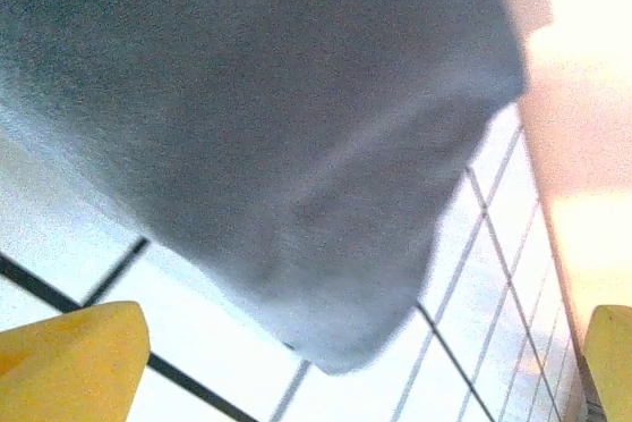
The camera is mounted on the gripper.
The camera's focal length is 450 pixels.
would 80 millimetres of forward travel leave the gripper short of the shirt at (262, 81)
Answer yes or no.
no
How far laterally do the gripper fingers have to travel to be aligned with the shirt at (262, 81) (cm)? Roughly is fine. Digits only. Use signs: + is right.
-3
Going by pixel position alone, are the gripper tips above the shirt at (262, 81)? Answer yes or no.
no
